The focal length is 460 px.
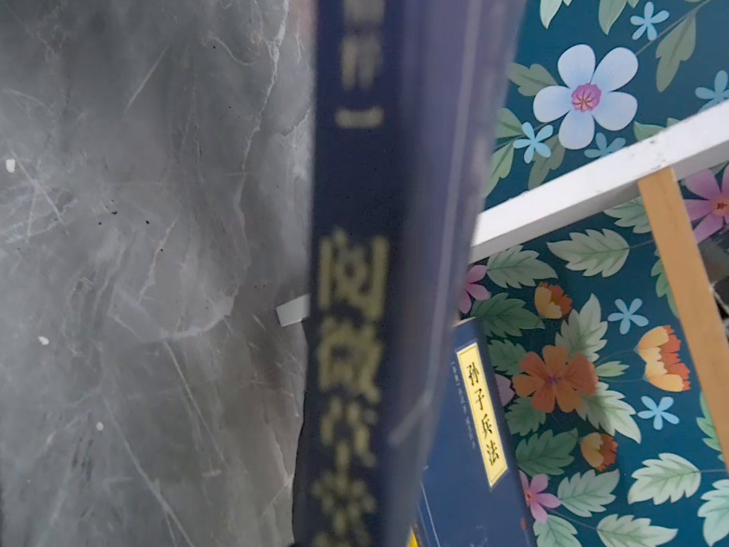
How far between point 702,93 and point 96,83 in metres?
0.479

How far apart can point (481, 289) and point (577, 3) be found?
0.876 ft

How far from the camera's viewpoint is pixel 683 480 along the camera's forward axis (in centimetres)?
47.2

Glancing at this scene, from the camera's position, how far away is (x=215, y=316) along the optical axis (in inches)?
9.52

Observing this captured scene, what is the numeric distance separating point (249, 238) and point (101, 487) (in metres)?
0.155

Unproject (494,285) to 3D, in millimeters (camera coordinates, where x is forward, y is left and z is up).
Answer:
(520, -140, -14)

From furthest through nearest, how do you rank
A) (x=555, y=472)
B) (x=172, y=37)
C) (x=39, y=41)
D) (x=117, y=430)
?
(x=555, y=472) → (x=172, y=37) → (x=39, y=41) → (x=117, y=430)

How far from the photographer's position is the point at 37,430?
15.6 centimetres

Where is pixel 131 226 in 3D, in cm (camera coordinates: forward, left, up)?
(21.4, 11.4, 2.1)

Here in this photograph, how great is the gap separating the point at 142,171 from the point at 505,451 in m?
0.298

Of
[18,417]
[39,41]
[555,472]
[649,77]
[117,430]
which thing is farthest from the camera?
[555,472]

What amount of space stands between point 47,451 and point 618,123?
1.666ft

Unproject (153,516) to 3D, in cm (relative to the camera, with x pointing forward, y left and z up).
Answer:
(18.2, 9.1, -9.8)

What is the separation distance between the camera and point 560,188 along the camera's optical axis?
0.620 feet

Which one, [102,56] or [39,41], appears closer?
[39,41]

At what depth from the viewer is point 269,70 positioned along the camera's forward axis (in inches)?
13.78

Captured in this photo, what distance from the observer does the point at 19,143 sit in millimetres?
181

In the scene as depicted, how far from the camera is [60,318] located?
0.174 m

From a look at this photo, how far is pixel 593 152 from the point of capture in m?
0.476

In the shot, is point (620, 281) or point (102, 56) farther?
point (620, 281)

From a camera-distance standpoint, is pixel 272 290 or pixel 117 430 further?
pixel 272 290

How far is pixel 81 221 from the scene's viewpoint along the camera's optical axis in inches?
7.63

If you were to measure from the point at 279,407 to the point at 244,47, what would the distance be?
23.9 centimetres
